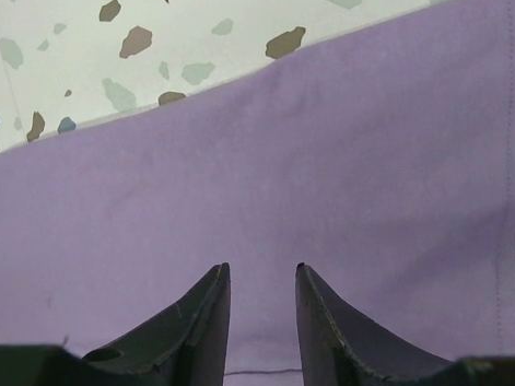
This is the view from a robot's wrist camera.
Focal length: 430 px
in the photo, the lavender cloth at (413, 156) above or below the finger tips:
above
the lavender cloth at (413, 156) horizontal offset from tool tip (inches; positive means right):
2.5
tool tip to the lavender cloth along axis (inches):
2.2
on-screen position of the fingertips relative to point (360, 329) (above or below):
above
